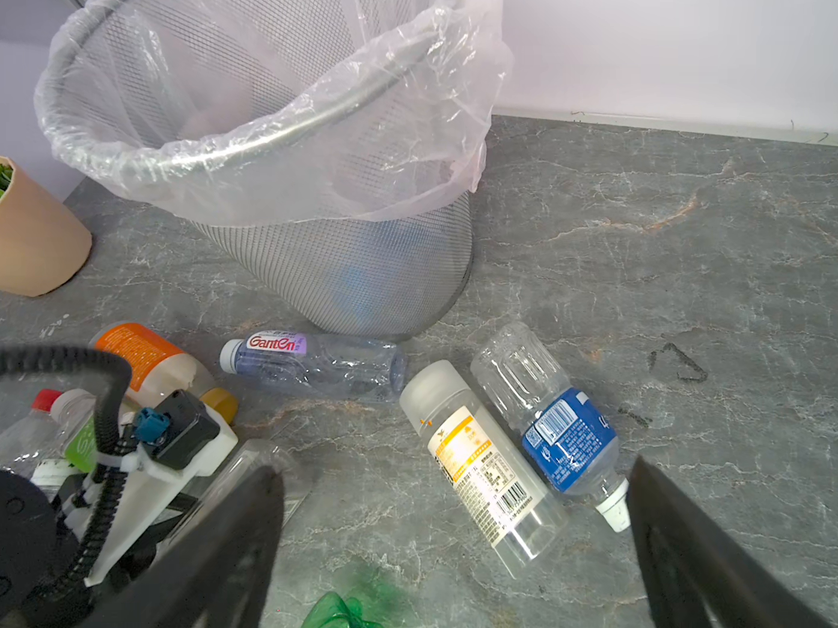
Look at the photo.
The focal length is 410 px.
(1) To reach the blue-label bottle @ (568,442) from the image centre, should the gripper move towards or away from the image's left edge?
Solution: Away from
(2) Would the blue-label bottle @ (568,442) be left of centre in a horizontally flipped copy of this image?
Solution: Yes
